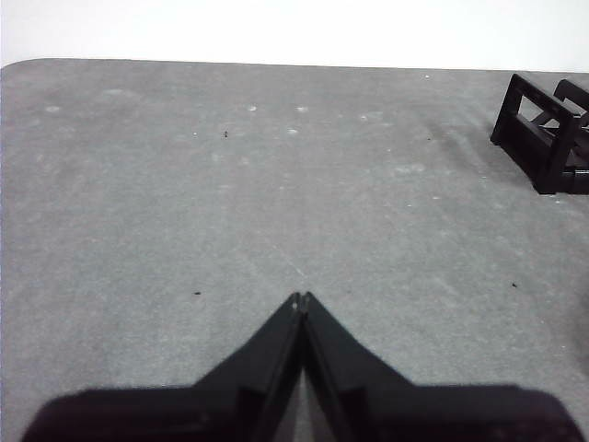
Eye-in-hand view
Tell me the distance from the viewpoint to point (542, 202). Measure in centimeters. 39.0 centimeters
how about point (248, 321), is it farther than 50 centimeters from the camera no
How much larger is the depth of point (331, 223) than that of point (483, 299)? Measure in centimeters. 6.2 centimeters
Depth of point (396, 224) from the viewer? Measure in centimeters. 35.0 centimeters
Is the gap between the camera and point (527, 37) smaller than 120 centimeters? yes
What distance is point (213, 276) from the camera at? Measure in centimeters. 29.0 centimeters
